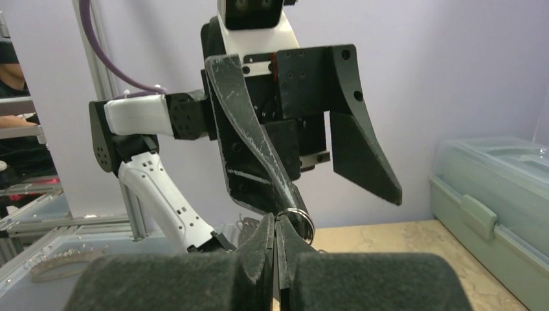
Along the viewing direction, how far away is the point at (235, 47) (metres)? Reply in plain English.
The distance between the lens and the point at (235, 47) is 0.201m.

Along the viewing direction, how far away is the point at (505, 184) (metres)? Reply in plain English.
The distance between the lens and the point at (505, 184) is 0.502m.

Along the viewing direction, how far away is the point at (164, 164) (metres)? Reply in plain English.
The distance between the lens and the point at (164, 164) is 0.728m.

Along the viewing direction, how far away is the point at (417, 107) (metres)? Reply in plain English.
The distance between the lens and the point at (417, 107) is 0.689m.

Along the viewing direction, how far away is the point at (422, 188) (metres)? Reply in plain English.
The distance between the lens and the point at (422, 188) is 0.758m.

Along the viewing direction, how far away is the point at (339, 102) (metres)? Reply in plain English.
The distance between the lens and the point at (339, 102) is 0.204m.

